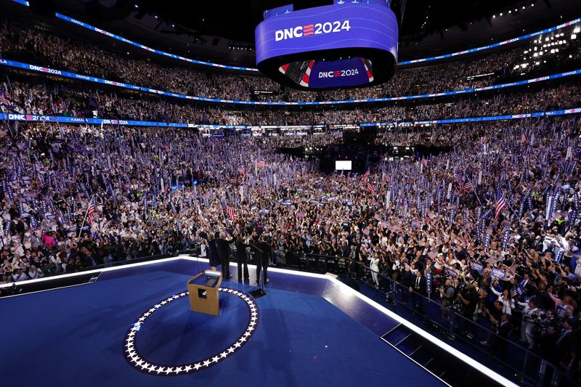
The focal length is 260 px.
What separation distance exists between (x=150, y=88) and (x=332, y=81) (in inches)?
1132

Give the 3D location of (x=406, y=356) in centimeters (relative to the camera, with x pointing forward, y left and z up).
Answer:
(513, -227, -318)

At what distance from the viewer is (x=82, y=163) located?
1689 centimetres

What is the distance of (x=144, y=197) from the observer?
1436cm

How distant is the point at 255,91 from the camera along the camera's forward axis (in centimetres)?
4156

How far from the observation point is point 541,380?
4172 millimetres

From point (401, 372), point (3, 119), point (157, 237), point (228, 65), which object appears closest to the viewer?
point (401, 372)

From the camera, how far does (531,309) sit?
5.63m

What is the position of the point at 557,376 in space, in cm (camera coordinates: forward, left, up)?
(389, -396, -272)

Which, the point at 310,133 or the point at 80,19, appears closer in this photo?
the point at 80,19

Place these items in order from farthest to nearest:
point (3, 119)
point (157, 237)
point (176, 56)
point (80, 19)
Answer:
point (176, 56) > point (80, 19) > point (3, 119) > point (157, 237)

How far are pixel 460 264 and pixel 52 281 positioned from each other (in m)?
13.0

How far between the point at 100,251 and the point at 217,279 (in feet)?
22.5

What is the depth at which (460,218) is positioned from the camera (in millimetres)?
12188

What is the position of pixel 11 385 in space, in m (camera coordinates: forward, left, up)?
(4.61, 4.89, -3.38)

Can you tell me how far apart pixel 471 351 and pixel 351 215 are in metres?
9.35

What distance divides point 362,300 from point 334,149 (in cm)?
3053

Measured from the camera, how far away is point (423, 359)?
16.5 ft

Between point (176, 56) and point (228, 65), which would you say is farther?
point (228, 65)

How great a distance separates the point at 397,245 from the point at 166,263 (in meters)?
9.09

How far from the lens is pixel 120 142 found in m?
21.7

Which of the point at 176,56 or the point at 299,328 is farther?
the point at 176,56

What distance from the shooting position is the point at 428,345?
5.36m
